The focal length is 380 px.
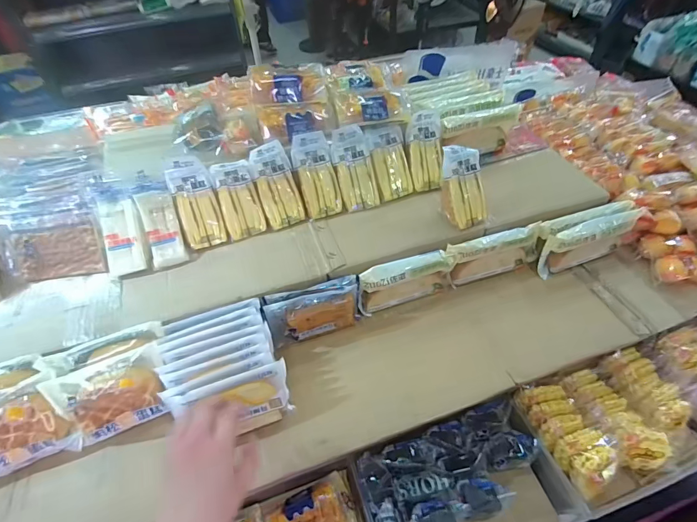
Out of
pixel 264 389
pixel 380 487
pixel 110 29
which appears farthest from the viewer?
pixel 110 29

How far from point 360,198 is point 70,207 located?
479 mm

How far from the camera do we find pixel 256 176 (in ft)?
2.110

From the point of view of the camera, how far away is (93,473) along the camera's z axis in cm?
50.1

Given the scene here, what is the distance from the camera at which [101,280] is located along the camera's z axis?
23.99 inches

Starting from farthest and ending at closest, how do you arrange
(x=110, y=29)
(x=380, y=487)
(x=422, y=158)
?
(x=110, y=29), (x=422, y=158), (x=380, y=487)

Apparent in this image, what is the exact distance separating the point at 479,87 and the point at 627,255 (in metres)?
0.440

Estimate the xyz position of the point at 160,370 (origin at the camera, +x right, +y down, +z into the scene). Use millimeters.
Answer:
(-253, 147, 517)

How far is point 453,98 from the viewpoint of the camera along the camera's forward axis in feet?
2.578

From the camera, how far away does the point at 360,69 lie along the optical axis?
75.9 centimetres

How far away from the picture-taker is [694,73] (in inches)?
60.38

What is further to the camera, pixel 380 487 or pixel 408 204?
pixel 408 204

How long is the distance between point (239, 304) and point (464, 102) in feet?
1.875

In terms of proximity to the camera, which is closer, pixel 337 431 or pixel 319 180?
pixel 337 431

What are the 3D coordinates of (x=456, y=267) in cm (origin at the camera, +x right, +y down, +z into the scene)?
(19.4, 1.2, 68.7)

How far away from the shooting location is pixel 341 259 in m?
0.624

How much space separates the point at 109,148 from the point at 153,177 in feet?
0.489

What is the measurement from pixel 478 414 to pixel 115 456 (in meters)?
0.546

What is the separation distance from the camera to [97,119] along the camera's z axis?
0.860 metres

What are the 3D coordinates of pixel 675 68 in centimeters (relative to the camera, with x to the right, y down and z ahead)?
(136.2, -80.4, 160.3)

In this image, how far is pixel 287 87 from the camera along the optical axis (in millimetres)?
654

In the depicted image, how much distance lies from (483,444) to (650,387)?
1.004 ft

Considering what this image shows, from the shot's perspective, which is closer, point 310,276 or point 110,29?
point 310,276
